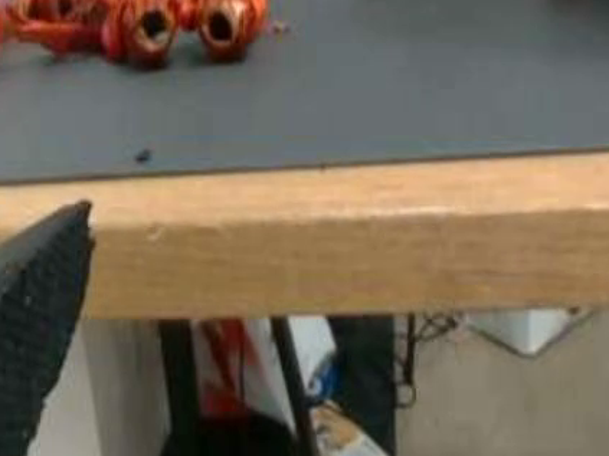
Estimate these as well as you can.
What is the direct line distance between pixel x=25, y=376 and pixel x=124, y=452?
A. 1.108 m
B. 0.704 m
A. 1.108 m

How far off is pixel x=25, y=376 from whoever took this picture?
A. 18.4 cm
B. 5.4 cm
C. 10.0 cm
C. 10.0 cm

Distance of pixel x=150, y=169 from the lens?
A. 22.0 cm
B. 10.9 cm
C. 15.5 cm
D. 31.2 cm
A. 22.0 cm

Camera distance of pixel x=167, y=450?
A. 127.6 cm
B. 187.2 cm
A. 127.6 cm

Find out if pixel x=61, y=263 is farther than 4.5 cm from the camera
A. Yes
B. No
A. Yes

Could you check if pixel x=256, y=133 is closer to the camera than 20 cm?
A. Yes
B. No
B. No

